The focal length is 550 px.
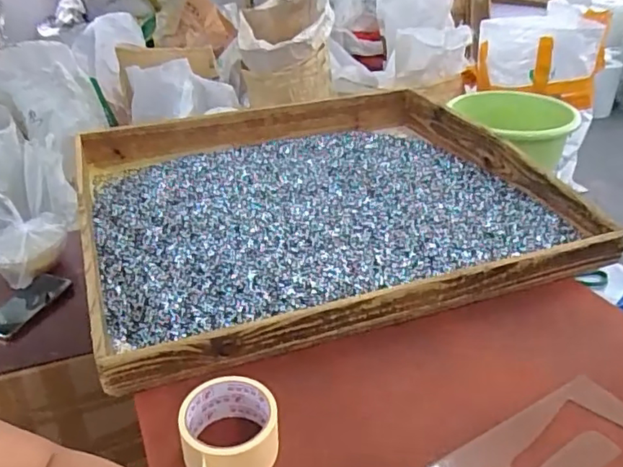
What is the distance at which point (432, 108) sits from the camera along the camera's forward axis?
1.183 metres

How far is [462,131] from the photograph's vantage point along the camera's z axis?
42.86 inches

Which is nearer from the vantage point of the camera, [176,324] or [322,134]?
[176,324]

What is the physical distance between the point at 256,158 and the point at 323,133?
175 mm

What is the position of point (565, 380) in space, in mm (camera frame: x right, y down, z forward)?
(277, 160, 620)

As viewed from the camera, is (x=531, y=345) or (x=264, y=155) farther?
(x=264, y=155)

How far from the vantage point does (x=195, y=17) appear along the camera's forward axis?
2.624 meters

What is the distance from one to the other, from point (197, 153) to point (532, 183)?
61.1cm

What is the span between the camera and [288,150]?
1.109 metres

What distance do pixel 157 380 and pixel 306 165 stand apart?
22.01 inches

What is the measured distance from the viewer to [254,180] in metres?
0.993

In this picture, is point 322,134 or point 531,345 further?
point 322,134

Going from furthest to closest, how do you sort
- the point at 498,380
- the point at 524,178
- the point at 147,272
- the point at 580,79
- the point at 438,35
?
the point at 438,35, the point at 580,79, the point at 524,178, the point at 147,272, the point at 498,380

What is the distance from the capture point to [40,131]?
73.04 inches

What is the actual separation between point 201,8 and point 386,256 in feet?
7.247

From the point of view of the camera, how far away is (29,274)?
3.309 feet

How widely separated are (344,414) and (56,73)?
1.714m

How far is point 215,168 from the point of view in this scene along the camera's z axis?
1.036 meters

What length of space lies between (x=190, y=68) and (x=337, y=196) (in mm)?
1443

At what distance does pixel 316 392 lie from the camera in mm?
610

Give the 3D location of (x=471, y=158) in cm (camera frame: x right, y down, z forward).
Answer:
(30.4, -14.4, 106.3)

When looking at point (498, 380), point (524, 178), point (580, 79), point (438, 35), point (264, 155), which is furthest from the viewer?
point (438, 35)

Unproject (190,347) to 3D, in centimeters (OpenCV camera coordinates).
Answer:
(-13.2, 12.4, 59.2)
